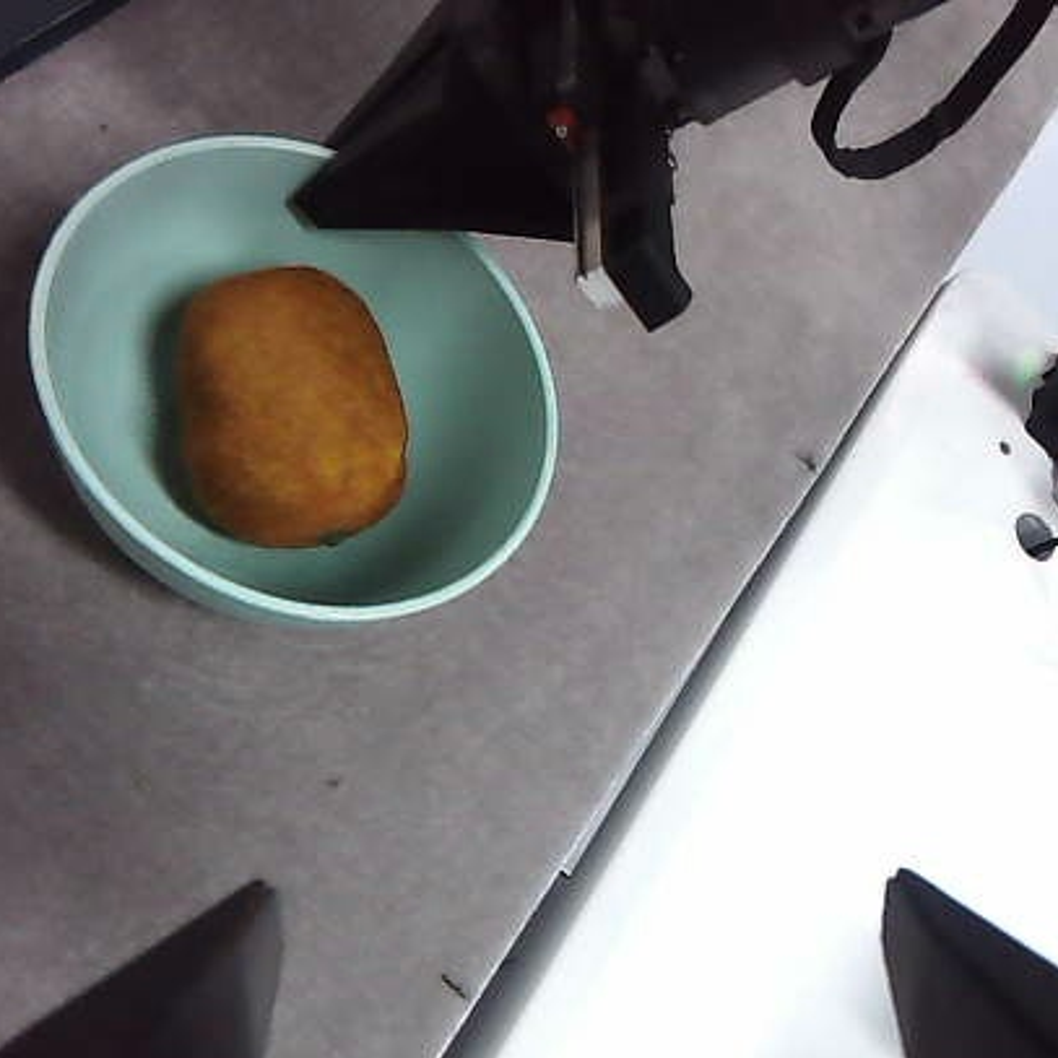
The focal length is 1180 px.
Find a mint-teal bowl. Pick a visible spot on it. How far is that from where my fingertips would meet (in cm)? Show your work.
Where the fingertips would meet: at (595, 909), depth ≈ 12.3 cm
Mint-teal bowl: at (193, 214), depth ≈ 28.4 cm
Ahead = object depth - fingertip depth = 28.4 - 12.3 = 16.1 cm
Right of the fingertips ≈ -9.5 cm
Down from the fingertips ≈ -12.8 cm
Total distance = sqrt(ahead^2 + right^2 + down^2) = sqrt(16.1^2 + (-9.5)^2 + (-12.8)^2) = 22.7 cm
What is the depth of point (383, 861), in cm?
30.0
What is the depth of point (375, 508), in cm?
29.2
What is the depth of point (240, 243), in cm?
29.9
